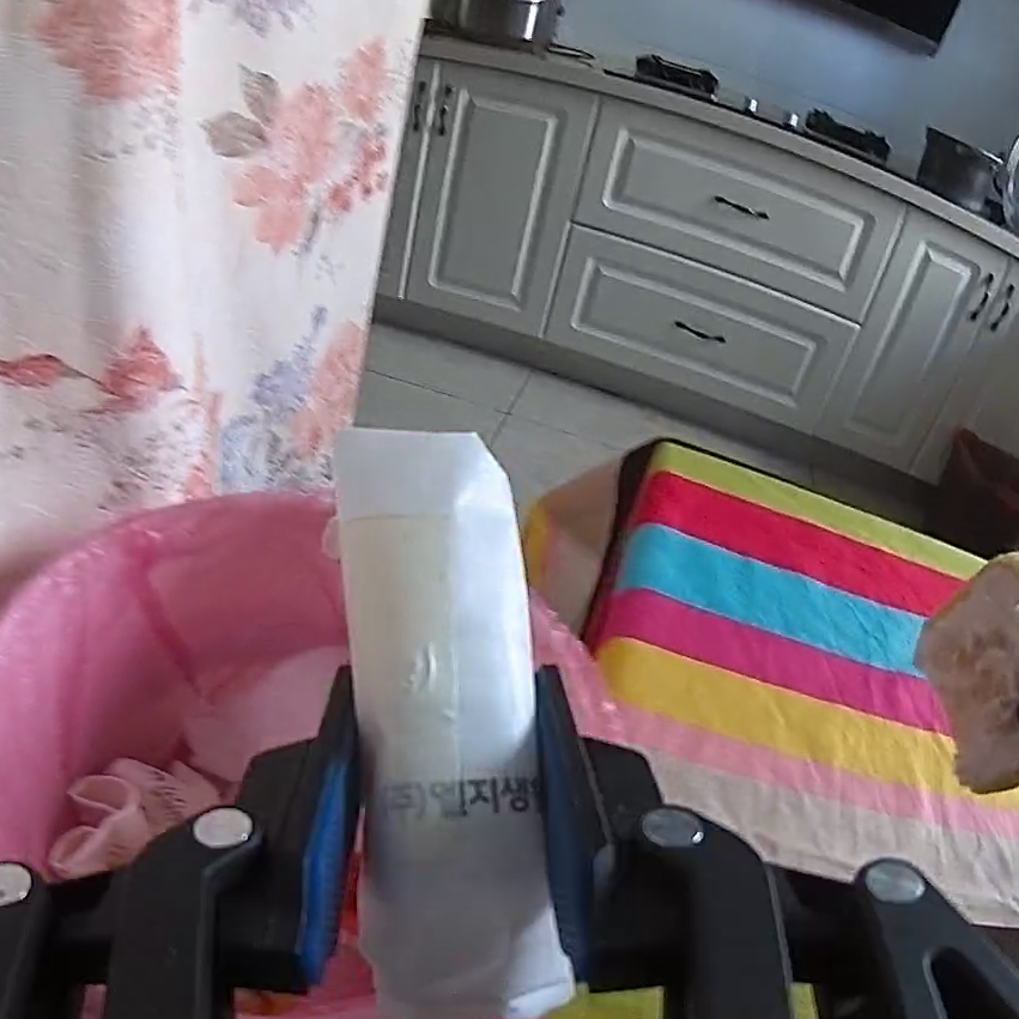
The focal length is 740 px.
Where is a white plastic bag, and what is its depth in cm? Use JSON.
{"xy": [455, 907], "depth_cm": 9.6}
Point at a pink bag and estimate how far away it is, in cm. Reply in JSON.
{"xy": [176, 605], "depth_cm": 34.4}
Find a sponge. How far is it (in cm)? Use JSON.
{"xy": [1007, 631], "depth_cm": 16.7}
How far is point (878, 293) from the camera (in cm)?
147.7
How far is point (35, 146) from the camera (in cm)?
22.0
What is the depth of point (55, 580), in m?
0.276
